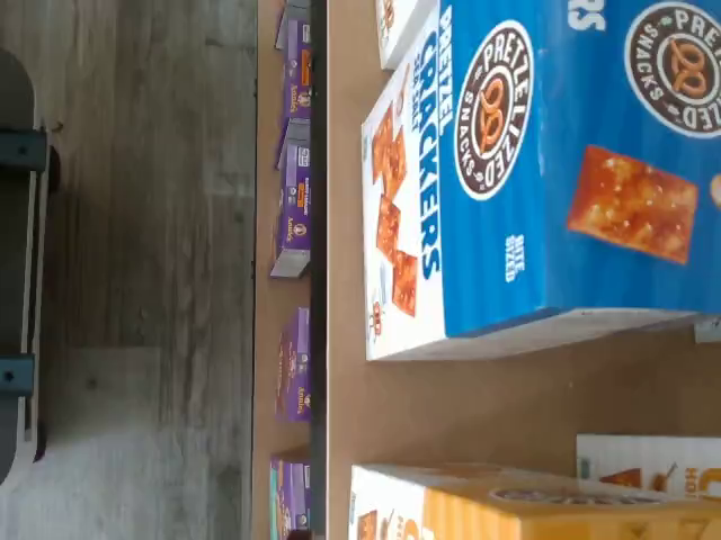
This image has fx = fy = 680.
What's the depth of point 180,131 in this frame, in inches? Answer: 43.9 inches
Distance of point 233,34 from the lens, in inches? Answer: 45.9 inches
What is the distance between point 205,62 and point 180,131, measured point to point, in inches? Answer: 5.1 inches
Say the depth of point 136,207. (in inches) Answer: 42.3 inches
In this picture, how far from the camera is point 568,160, in inches? Answer: 7.2 inches
